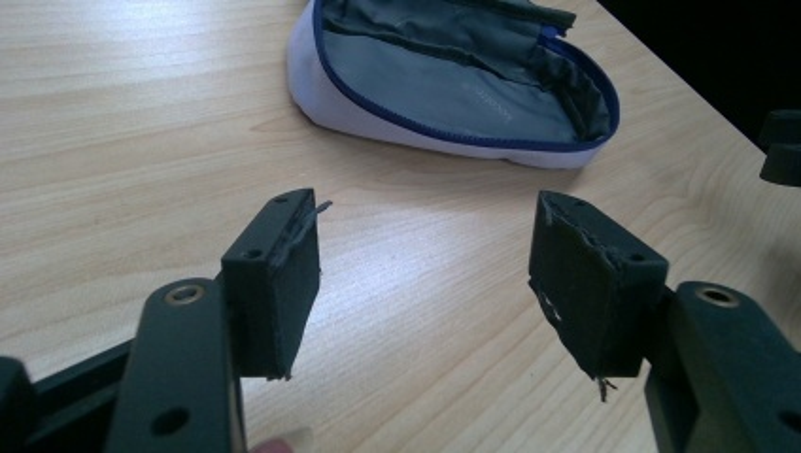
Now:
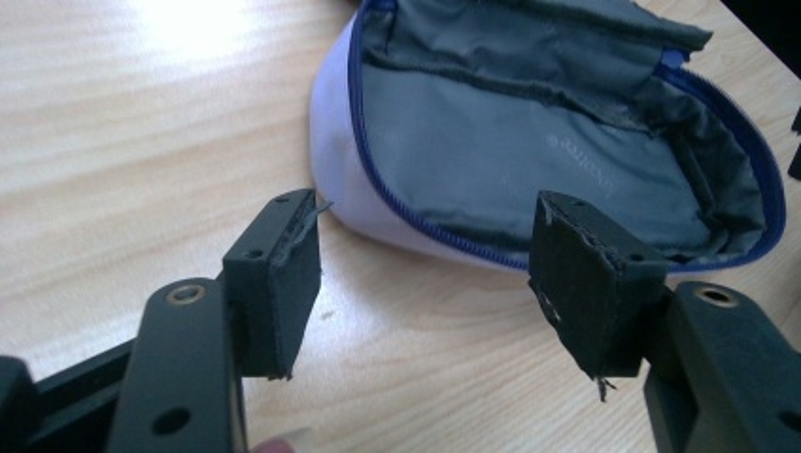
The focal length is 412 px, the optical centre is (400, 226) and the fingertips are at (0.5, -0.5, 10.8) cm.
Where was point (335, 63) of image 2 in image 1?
[303, 24]
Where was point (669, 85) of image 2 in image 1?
[549, 51]
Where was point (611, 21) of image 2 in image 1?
[500, 3]
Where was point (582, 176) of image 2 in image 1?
[488, 109]
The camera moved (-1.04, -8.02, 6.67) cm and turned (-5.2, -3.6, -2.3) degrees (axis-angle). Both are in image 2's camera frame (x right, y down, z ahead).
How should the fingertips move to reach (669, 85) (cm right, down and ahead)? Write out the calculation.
Match in image 1: (549, 51)
Lens distortion: small
Corrected for the turn = (549, 51) rotated by (5.2, 3.6, 2.3) degrees = (595, 7)
Disparity in y = 7 - 85 = -78 px
Pixels from centre = 7 - 226 = -219 px
Depth = (focal length * move down - pixels from centre * move ahead) / disparity = (412 * (-8.02) - (-219) * 6.67) / (-78) = (-3304.24 - (-1460.73)) / (-78) = -1843.51 / (-78) = 23.6 cm
Right of the camera ≈ 15.6 cm
Down from the camera ≈ -8.2 cm
Offset = (right, down, depth) - fingertips = (15.6, -8.2, 23.6) - (0.5, -0.5, 10.8) = (15.1, -7.7, 12.8) cm
Would closing now pinch that exact spot? no
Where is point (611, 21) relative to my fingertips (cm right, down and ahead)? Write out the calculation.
Match in image 1: (500, 3)
Lens distortion: small
Corrected for the turn = (500, 3) rotated by (5.2, 3.6, 2.3) degrees = (545, -48)
Disparity in y = -48 - 21 = -69 px
Pixels from centre = -48 - 226 = -274 px
Depth = (focal length * move down - pixels from centre * move ahead) / disparity = (412 * (-8.02) - (-274) * 6.67) / (-69) = (-3304.24 - (-1827.58)) / (-69) = -1476.66 / (-69) = 21.4 cm
Right of the camera ≈ 11.1 cm
Down from the camera ≈ -10.9 cm
Offset = (right, down, depth) - fingertips = (11.1, -10.9, 21.4) - (0.5, -0.5, 10.8) = (10.6, -10.4, 10.6) cm
Would closing now pinch that exact spot? no
